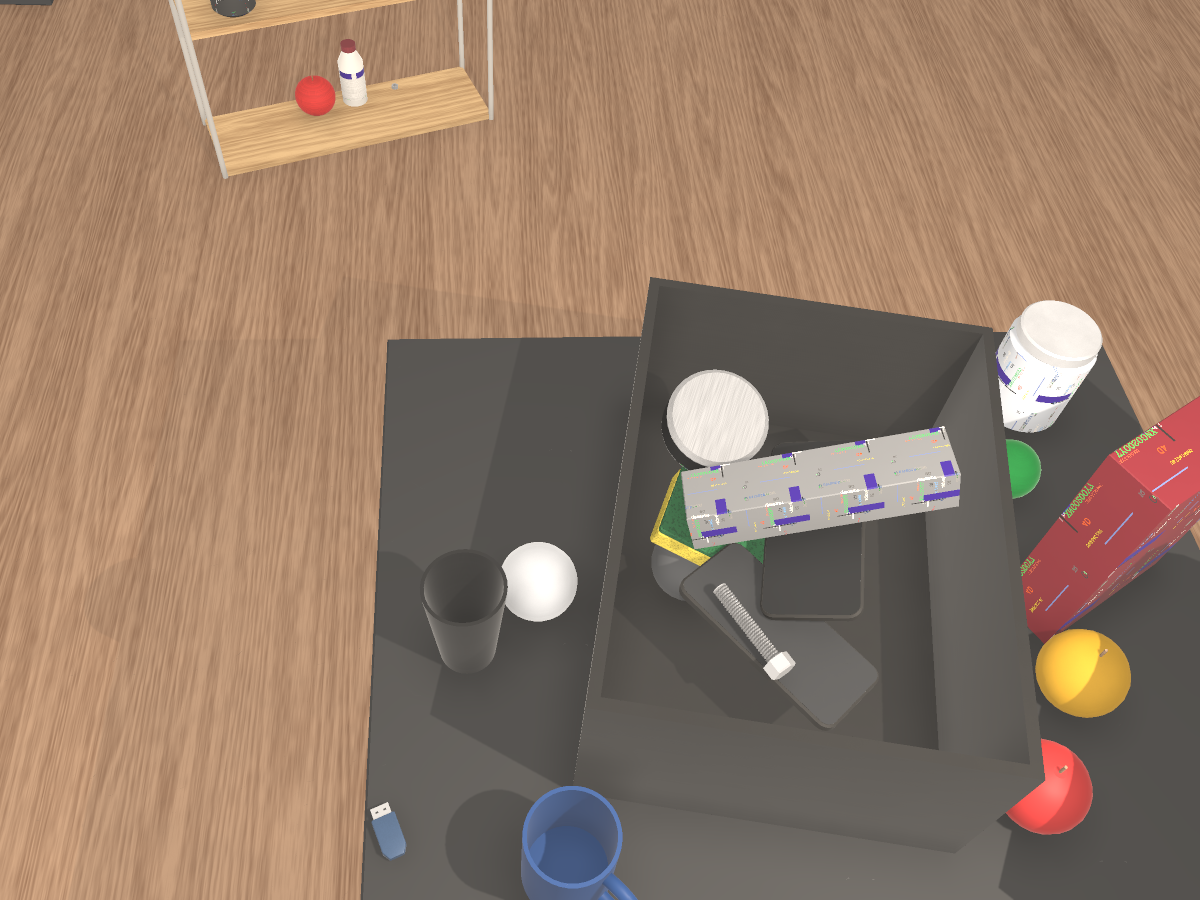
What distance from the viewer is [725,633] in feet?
2.61

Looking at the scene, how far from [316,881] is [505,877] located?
2.226 feet

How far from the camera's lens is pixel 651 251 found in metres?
2.07

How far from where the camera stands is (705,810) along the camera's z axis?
0.81 metres

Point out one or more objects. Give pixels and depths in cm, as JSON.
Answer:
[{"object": "ball", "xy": [539, 581], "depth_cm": 85.9}, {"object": "bolt", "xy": [756, 635], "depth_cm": 78.2}]

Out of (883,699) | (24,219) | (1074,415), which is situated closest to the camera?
(883,699)

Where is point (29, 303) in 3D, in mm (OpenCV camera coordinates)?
(-1015, -261, 1879)

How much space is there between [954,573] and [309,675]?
0.97 metres

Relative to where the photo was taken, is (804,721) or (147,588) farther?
(147,588)

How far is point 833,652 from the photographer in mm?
806

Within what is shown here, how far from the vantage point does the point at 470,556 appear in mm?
823

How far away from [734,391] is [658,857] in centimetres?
36.9

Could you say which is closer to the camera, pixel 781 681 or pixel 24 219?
pixel 781 681

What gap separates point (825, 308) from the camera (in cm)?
91.4

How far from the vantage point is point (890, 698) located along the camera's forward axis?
2.905 feet

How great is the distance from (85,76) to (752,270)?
148.5cm

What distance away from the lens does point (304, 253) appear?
2.00m

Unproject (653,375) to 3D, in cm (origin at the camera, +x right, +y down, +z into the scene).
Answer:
(5.1, -7.1, 101.2)
